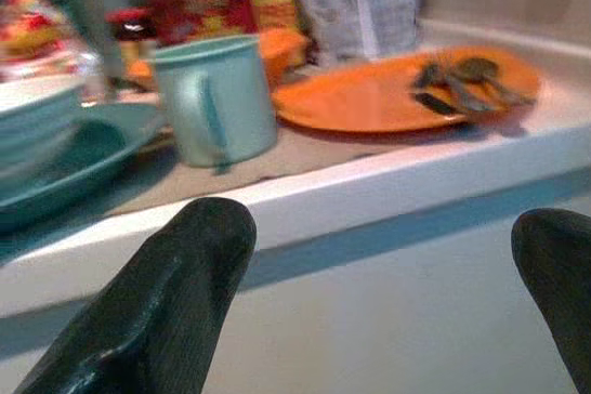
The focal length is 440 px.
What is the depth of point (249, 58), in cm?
30.5
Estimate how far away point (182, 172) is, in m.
0.312
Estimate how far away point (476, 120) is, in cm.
31.7
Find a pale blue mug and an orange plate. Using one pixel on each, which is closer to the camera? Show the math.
Pale blue mug: pixel (212, 81), depth ≈ 28.7 cm
Orange plate: pixel (328, 104), depth ≈ 39.5 cm
Compare the depths: 28.7 < 39.5
Answer: pale blue mug
